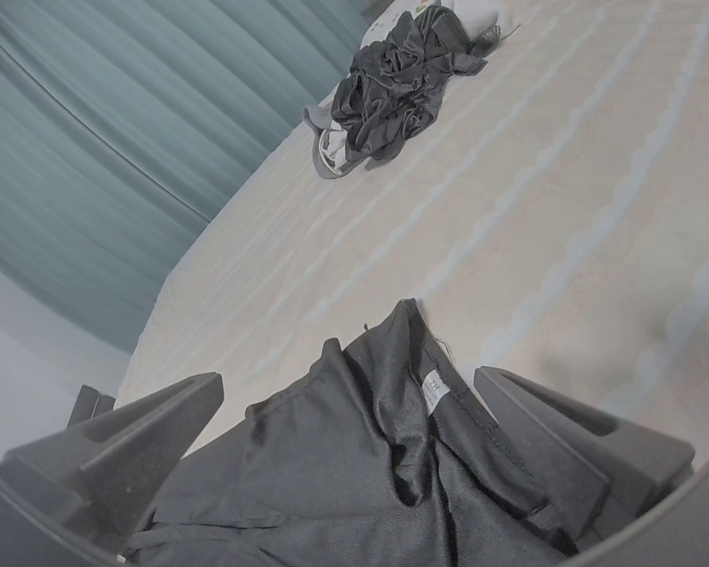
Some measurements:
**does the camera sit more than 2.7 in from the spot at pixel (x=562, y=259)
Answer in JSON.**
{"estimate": true}

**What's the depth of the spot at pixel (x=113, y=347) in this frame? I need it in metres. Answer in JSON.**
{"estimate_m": 2.029}

